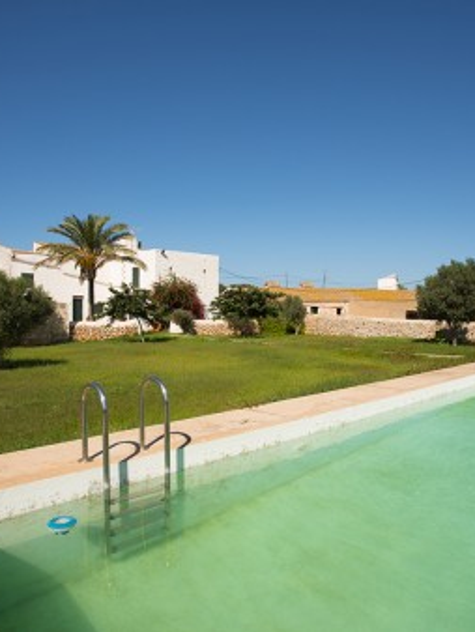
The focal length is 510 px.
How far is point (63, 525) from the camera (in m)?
4.672
